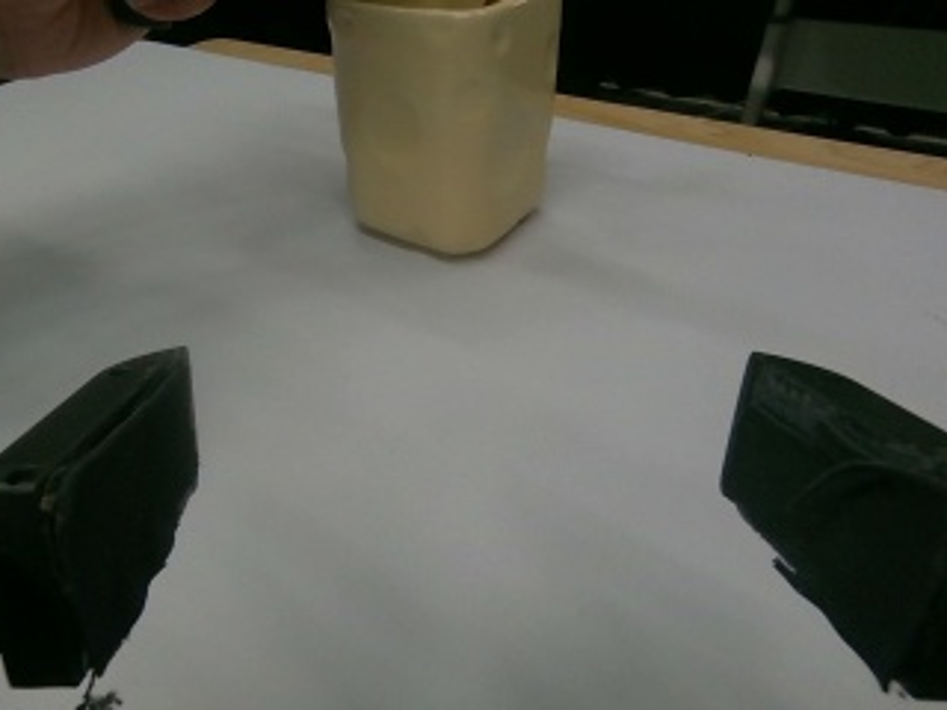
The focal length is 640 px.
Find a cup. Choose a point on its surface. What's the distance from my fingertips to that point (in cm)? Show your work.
Where the fingertips would meet: at (445, 404), depth ~ 11.2 cm
Cup: at (445, 63), depth ~ 24.7 cm
Ahead = object depth - fingertip depth = 24.7 - 11.2 = 13.5 cm
Right of the fingertips ~ 1.1 cm
Down from the fingertips ~ -12.2 cm
Total distance = sqrt(ahead**2 + right**2 + down**2) = sqrt(13.5**2 + 1.1**2 + (-12.2)**2) = 18.2 cm
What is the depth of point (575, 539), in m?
0.193
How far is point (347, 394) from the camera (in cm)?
24.7
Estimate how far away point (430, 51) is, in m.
0.246
